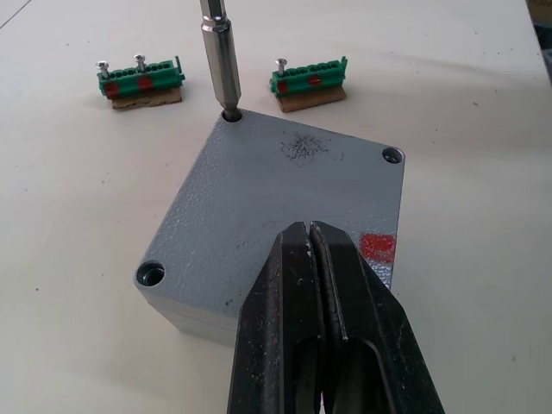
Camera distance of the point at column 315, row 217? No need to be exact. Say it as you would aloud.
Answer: Eleven centimetres
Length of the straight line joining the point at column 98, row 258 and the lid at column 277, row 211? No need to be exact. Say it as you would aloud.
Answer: Ten centimetres
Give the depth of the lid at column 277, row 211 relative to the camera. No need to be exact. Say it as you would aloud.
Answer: Eleven centimetres
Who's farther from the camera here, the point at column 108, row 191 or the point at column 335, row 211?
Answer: The point at column 108, row 191
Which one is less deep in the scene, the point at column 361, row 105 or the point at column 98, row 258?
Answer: The point at column 98, row 258
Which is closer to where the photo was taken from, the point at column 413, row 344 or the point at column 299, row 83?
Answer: The point at column 413, row 344
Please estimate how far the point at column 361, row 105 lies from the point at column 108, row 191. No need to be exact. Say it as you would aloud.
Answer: Sixteen centimetres
